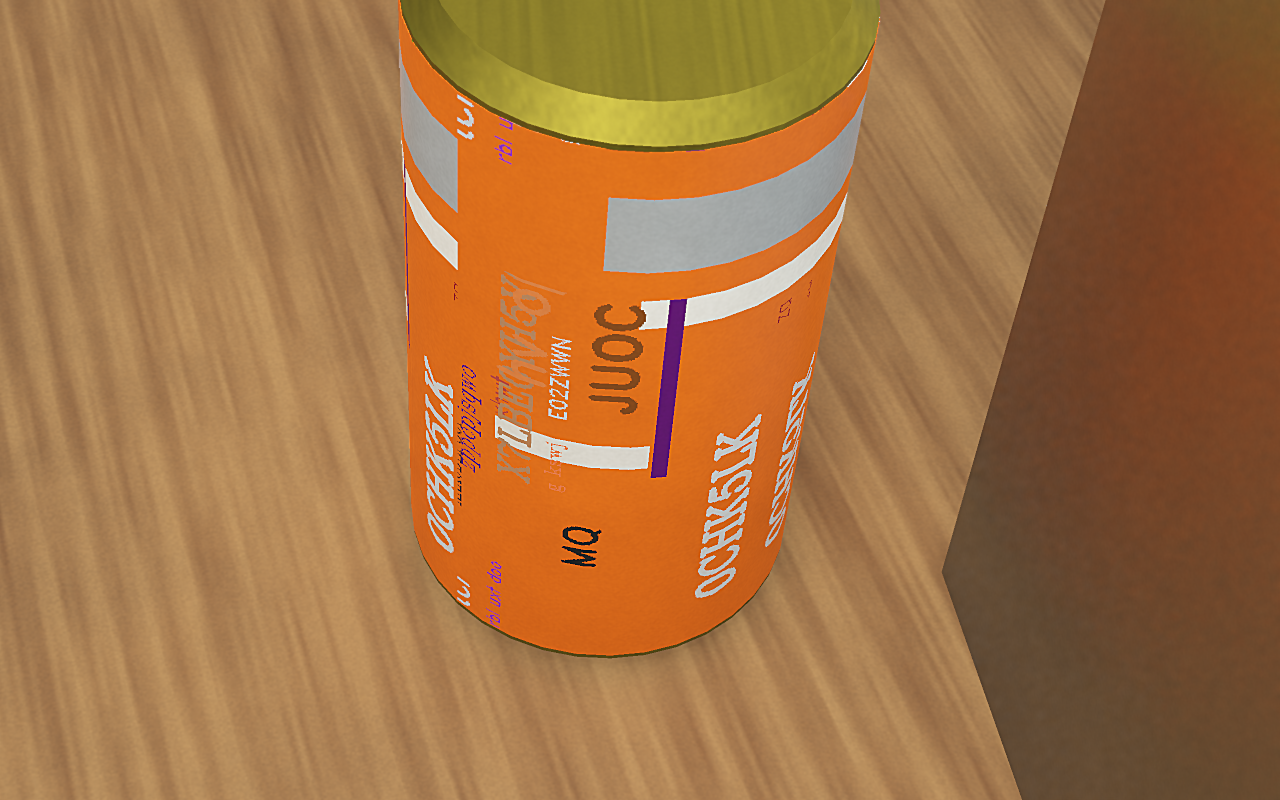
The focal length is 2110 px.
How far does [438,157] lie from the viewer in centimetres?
28.6

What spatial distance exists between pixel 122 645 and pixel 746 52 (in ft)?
0.51

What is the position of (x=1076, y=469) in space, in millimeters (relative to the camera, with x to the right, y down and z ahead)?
(63, 10, 306)

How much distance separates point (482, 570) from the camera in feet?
1.13

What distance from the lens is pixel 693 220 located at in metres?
0.28

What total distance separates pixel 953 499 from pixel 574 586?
0.274 ft

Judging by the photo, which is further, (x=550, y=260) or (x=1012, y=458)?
(x=1012, y=458)

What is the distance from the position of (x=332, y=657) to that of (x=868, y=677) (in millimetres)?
91

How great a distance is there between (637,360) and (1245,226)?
8.9 cm

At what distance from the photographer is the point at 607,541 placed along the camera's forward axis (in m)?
0.33

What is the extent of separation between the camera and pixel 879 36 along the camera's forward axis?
47.3cm

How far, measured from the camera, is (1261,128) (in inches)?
9.44

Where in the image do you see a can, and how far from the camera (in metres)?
[617, 298], 0.288 metres

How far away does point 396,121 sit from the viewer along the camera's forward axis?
444 millimetres

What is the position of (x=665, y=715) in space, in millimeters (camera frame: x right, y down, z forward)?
(4, 52, 351)

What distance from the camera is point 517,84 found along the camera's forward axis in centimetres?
26.9

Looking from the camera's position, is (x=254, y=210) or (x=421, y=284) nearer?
(x=421, y=284)

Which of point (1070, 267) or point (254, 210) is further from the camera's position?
point (254, 210)
